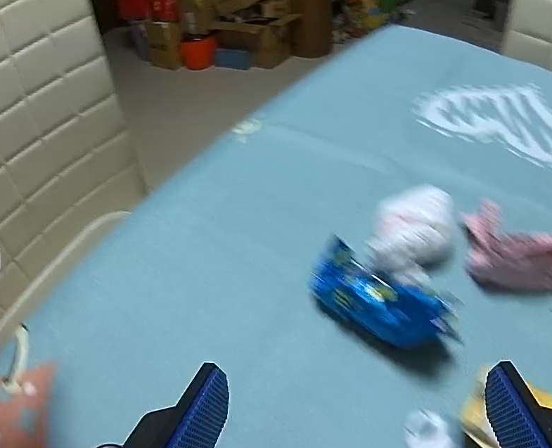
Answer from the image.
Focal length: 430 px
The point at (547,206) is it farther from camera than the point at (28,427)?

Yes.

The point at (259,328) is how far from the point at (171,73)?

2359 millimeters.

Kindly provide the distance between the point at (28,427) and the point at (479,58).

557 millimeters.

What distance separates the point at (148,382) from the point at (237,415)?

53 millimeters.

Along the viewing direction, how far away is the point at (259,328)?

229 millimeters.

